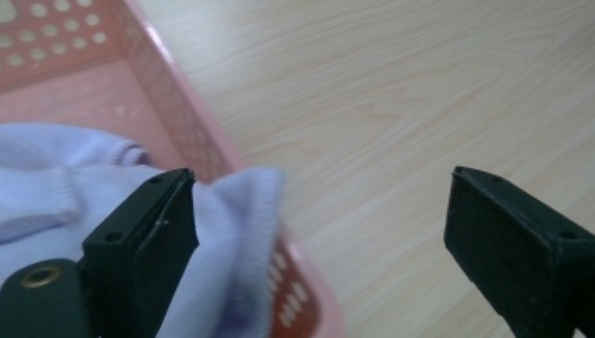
**Question:** What is the distance between the camera and the cloth at pixel x=12, y=192 (millimeters)?
**Answer:** Approx. 193mm.

**Question:** What is the distance between the camera and the surface at x=150, y=2 (millimeters)?
**Answer:** Approx. 356mm.

**Question:** What is the distance between the camera and the surface at x=168, y=58 (millimeters)?
**Answer:** Approx. 197mm.

**Question:** What is the distance between the camera and the surface at x=352, y=330 (millimeters)?
**Answer:** Approx. 211mm.

**Question:** What is the distance between the camera and the surface at x=325, y=76 (millimeters)?
**Answer:** Approx. 324mm.

**Question:** What is the distance between the camera and the surface at x=242, y=103 (millimeters)?
**Answer:** Approx. 296mm.

**Question:** Between the cloth at pixel x=12, y=192 and the surface at x=352, y=330, how far is it (millimeters)?
**Answer:** Approx. 204mm.

**Question:** Camera-to-surface at x=496, y=236 range (millimeters)?
**Answer:** Approx. 79mm.

